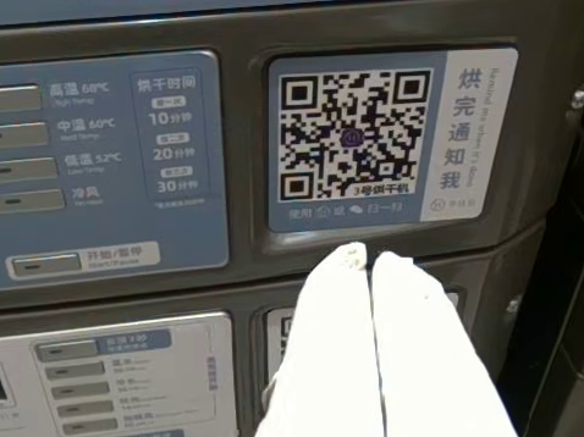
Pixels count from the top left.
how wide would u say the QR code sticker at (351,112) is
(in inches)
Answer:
2.4 in
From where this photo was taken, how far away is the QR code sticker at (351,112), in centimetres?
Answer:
32.7 cm
